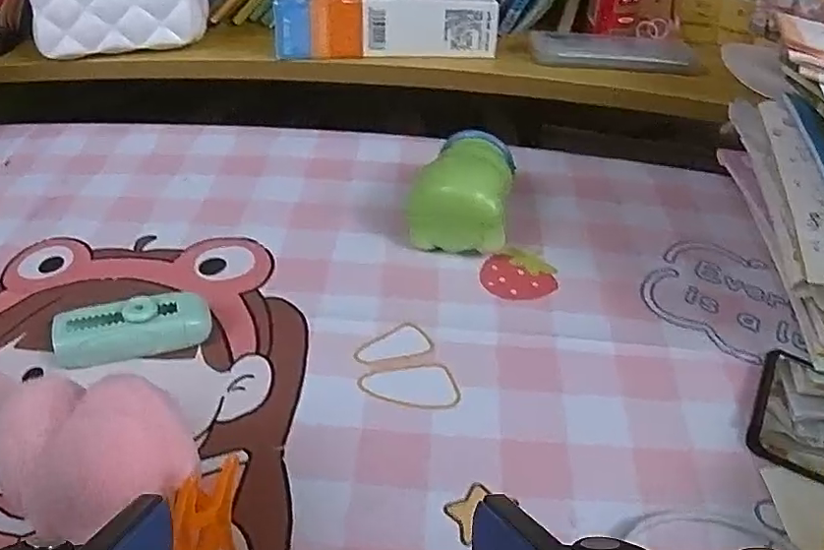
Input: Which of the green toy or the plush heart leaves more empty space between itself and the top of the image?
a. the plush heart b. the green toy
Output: a
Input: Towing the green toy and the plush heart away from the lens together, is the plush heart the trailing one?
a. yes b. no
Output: a
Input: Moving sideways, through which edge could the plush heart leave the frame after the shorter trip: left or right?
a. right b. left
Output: b
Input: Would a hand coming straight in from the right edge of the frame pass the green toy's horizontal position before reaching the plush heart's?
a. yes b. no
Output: a
